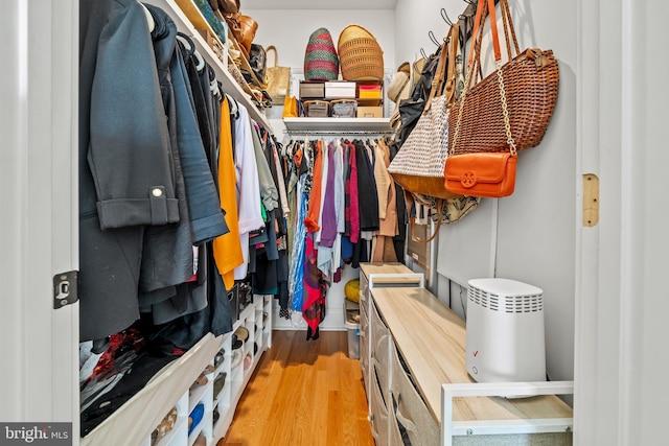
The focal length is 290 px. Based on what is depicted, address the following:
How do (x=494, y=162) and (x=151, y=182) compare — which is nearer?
(x=151, y=182)

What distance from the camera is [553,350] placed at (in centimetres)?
71

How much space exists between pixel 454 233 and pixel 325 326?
1822 mm

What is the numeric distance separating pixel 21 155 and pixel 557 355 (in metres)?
1.10

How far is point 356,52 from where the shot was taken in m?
2.30

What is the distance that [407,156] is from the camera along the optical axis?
1.20 metres

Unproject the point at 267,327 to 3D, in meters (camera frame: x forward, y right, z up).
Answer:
(2.37, -0.54, -0.84)

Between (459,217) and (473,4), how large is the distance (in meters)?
0.73

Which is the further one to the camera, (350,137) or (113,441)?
(350,137)

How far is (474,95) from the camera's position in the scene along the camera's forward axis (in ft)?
2.79

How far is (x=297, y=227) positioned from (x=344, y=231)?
430 mm

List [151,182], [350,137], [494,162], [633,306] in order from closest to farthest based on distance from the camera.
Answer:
[633,306], [151,182], [494,162], [350,137]

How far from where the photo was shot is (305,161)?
2.27 metres

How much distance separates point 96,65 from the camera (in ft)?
1.90

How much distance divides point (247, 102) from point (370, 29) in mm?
1609

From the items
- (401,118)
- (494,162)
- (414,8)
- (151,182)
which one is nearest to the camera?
(151,182)

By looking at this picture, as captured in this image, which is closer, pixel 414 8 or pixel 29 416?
pixel 29 416

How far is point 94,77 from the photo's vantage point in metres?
0.57

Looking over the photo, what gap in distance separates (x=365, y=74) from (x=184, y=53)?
1767 millimetres

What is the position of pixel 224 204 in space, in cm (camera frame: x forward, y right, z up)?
(97, -36, 6)

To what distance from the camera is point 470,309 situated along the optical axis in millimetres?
681

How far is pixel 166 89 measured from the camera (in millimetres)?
718

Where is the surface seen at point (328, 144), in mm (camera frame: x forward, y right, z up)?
(2258, -44, 602)
